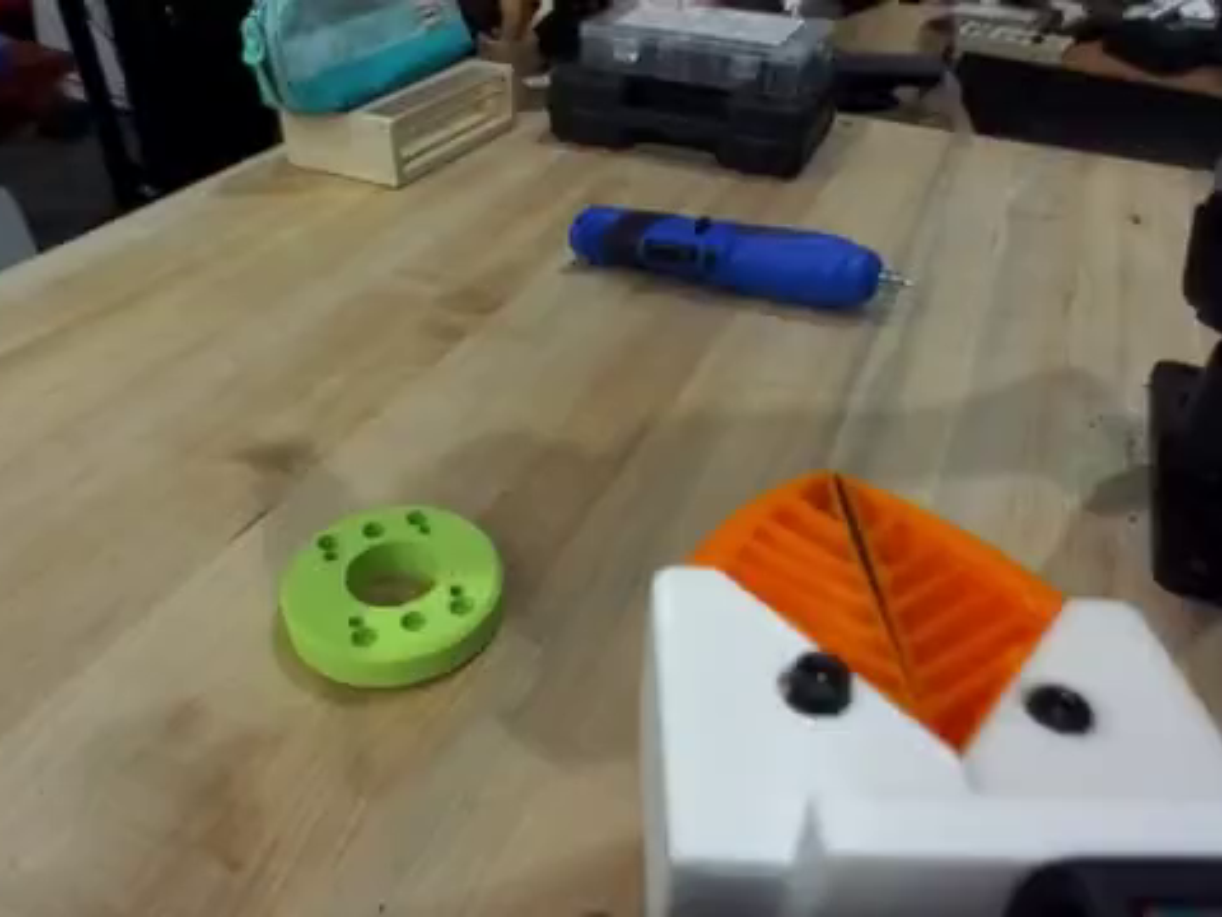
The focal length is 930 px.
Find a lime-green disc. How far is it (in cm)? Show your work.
Location: (390, 584)
Opposite edges: (281, 596), (497, 596)
Size in pixels = 497 - 281 = 216 px
Physical size ≈ 8.5 cm
Depth = focal length × physical size / size in pixels = 930 × 8.5 / 216 = 36.6 cm
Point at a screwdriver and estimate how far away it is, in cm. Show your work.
Location: (793, 266)
Opposite edges: (574, 225), (902, 285)
Size in pixels = √((902 - 574)² + (285 - 225)²) = 333 px
Physical size ≈ 22.9 cm
Depth = focal length × physical size / size in pixels = 930 × 22.9 / 333 = 64.0 cm
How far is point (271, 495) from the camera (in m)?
0.441
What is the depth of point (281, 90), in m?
0.696
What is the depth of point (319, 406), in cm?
50.0
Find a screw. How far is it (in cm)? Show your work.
Location: (813, 683)
Opposite edges: (780, 683), (849, 683)
Size in pixels = 849 - 780 = 69 px
Physical size ≈ 1.0 cm
Depth = focal length × physical size / size in pixels = 930 × 1.0 / 69 = 13.5 cm
